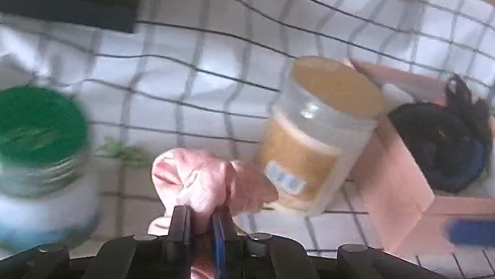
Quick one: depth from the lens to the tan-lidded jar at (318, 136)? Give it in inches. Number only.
11.0

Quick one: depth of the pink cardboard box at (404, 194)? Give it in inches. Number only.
11.7

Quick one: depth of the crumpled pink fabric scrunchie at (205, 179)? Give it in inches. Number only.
5.7

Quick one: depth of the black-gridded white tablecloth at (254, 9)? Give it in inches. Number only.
16.6

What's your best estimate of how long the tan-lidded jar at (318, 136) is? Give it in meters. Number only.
0.119

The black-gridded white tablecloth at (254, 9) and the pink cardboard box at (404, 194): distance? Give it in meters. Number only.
0.228

